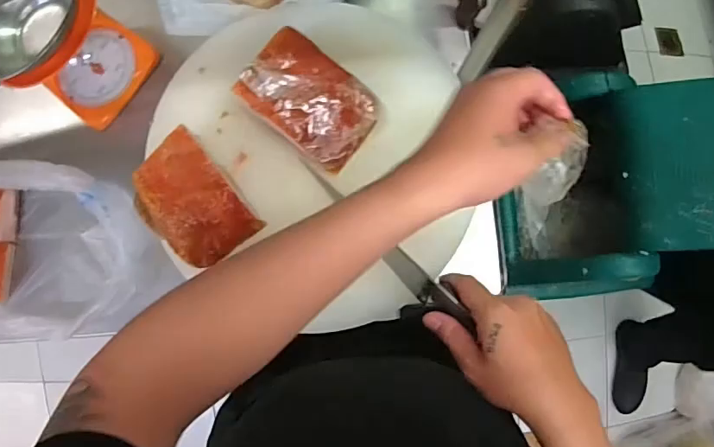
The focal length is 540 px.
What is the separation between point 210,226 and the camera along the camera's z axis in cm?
51.5

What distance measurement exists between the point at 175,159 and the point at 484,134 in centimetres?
30.4

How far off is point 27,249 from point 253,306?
0.51 m

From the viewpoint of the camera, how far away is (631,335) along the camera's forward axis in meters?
1.34

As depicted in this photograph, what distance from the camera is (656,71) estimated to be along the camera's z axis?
60.01 inches

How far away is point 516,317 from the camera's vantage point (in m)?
0.41

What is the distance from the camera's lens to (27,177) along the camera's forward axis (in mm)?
596

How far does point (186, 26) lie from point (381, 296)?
0.38 metres

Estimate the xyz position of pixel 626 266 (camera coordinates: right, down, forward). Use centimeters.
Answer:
(36.4, 5.3, 65.4)

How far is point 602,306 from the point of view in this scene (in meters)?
1.45

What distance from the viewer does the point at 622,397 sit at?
55.56 inches

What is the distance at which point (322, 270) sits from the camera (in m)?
0.36

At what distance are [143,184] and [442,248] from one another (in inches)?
12.16

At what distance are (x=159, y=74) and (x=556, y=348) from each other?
592 mm

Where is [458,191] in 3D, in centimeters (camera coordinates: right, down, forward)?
(6.9, -2.3, 36.1)

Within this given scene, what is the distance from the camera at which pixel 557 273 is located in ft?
2.43

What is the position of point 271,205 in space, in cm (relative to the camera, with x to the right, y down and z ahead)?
(-9.2, -2.0, 57.1)
